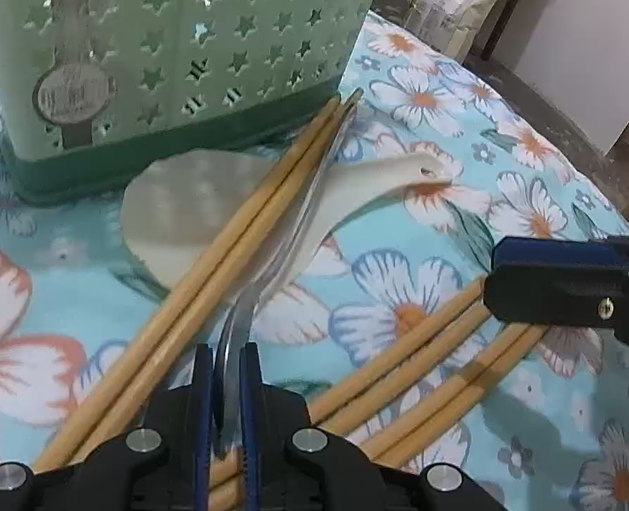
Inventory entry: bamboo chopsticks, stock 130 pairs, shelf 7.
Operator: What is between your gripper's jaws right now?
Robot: A shiny metal utensil.
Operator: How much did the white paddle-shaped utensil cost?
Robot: I can't tell its price from the photo.
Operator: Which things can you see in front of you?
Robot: I can see a green basket with star-shaped holes, wooden chopsticks, a white paddle-shaped utensil, a shiny metal utensil, a floral cloth and black gripper parts.
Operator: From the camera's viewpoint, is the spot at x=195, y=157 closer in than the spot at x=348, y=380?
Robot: Nope.
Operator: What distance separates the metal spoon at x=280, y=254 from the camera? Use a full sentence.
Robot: Looking through the camera, the metal spoon at x=280, y=254 is about 15.9 cm away.
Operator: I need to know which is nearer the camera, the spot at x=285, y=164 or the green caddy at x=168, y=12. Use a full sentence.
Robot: Comparing how far the spot at x=285, y=164 and the green caddy at x=168, y=12 are from the camera, the nearer is the green caddy at x=168, y=12.
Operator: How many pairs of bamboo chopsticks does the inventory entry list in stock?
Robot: The entry lists 130 pairs in stock.
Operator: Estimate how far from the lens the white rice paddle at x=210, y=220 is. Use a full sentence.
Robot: The camera is separated from the white rice paddle at x=210, y=220 by 15.8 cm.
